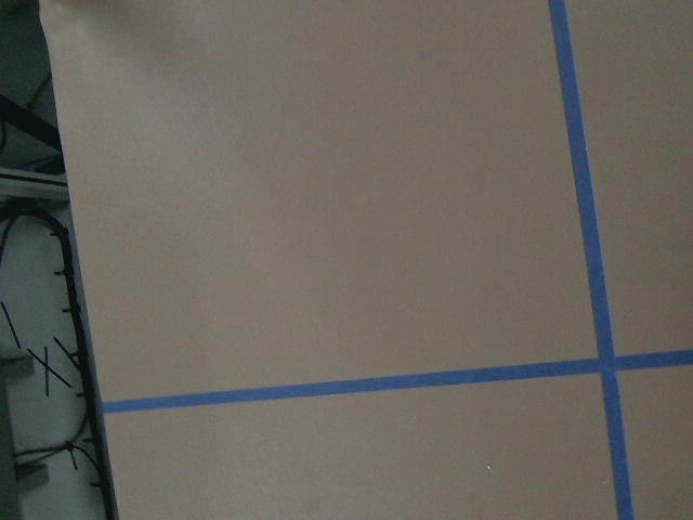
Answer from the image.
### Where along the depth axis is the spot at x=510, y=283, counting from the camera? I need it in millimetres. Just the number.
355

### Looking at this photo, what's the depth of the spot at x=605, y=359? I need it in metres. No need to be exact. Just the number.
0.34

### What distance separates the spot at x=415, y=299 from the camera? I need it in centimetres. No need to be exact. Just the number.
37

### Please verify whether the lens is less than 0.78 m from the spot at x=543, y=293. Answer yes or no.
yes

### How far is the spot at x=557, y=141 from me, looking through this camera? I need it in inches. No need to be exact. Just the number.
13

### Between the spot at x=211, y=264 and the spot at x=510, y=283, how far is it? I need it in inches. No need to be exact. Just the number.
9

